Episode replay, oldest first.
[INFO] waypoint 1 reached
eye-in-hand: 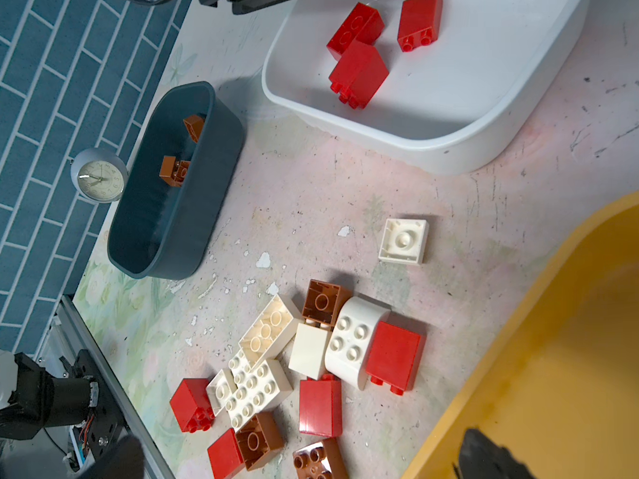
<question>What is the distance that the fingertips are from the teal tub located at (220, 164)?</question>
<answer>14.2 inches</answer>
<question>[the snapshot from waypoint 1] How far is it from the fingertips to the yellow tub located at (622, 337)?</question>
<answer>7.6 inches</answer>
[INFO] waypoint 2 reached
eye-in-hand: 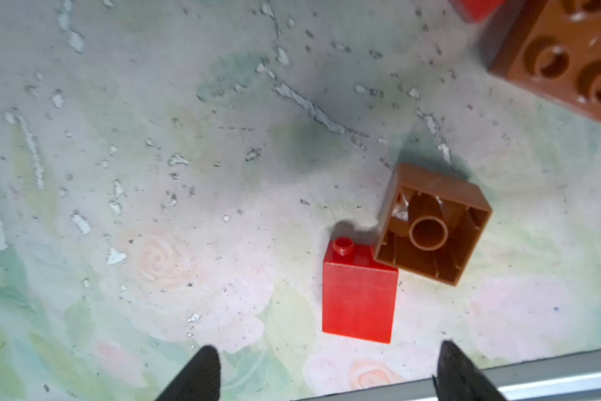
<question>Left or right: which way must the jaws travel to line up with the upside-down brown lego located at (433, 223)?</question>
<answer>right</answer>
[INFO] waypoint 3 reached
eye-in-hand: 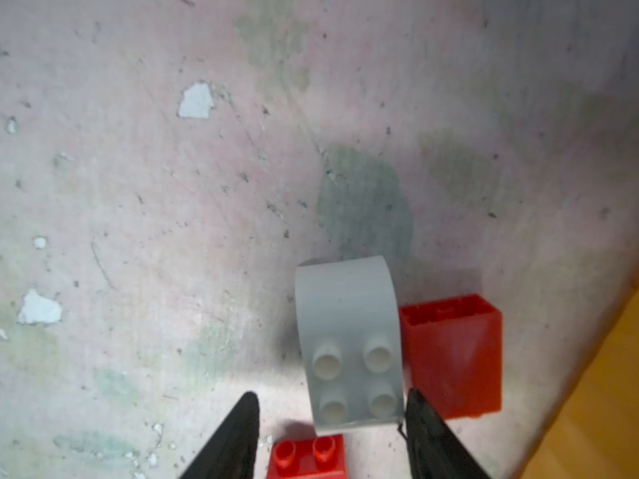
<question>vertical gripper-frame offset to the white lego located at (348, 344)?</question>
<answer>1.0 inches up</answer>
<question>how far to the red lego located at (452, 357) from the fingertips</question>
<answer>1.8 inches</answer>
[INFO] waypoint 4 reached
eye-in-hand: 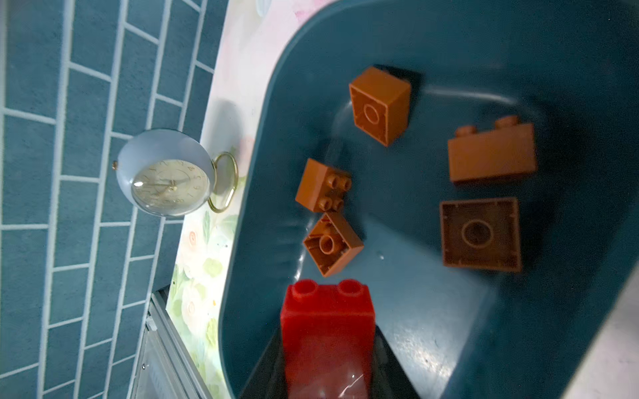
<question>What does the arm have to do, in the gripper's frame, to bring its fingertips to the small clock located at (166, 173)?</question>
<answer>6.2 inches left; 0.6 inches up; 6.2 inches forward</answer>
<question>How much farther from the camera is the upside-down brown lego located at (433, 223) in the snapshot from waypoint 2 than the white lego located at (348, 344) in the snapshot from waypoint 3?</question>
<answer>1.3 inches</answer>
